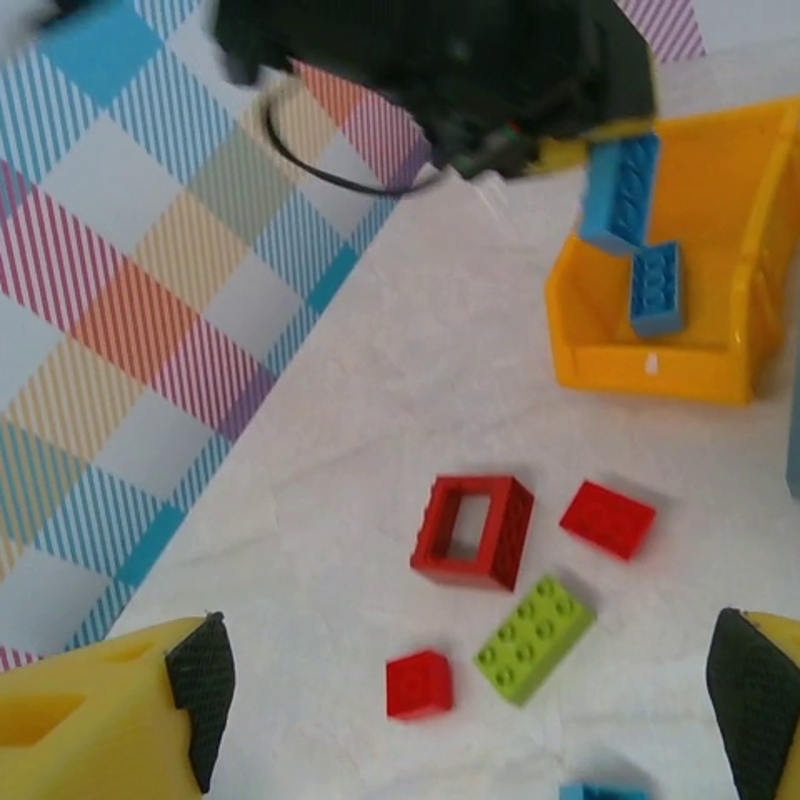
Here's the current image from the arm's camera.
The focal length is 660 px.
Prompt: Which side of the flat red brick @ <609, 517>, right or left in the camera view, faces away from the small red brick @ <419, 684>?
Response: right

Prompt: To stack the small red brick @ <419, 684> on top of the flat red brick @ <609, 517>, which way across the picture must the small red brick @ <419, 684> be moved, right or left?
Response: right

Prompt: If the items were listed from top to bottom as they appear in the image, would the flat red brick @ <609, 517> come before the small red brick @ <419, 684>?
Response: yes

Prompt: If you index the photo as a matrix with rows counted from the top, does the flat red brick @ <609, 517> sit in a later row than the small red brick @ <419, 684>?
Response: no

